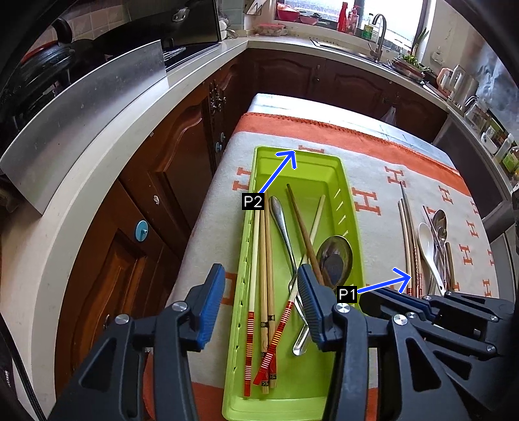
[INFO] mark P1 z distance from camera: 20cm
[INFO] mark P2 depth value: 25cm
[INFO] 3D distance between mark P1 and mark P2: 23cm
